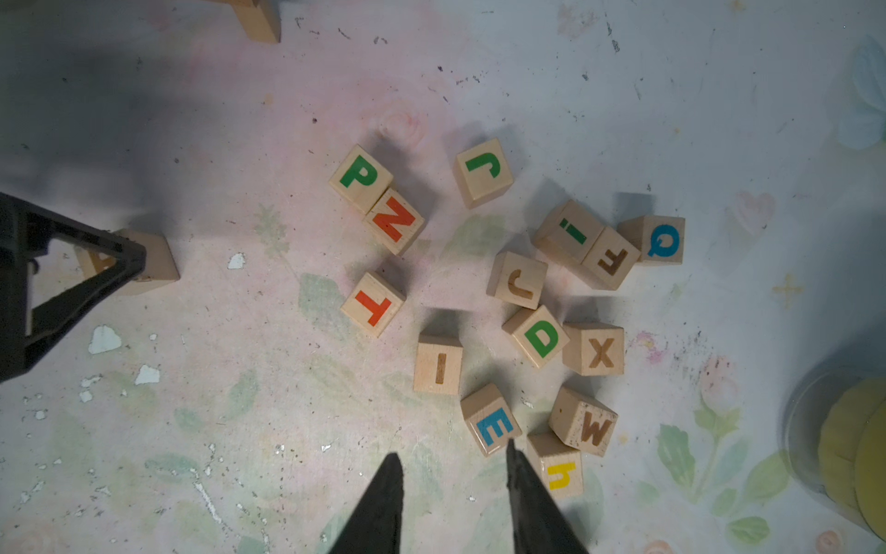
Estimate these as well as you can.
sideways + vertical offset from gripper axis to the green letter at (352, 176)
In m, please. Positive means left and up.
[+0.059, +0.058]
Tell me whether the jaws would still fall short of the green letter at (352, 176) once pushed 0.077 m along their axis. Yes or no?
Yes.
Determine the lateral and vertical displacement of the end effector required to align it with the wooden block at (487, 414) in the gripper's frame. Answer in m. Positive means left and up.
[-0.026, -0.073]
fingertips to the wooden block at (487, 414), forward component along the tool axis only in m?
0.083
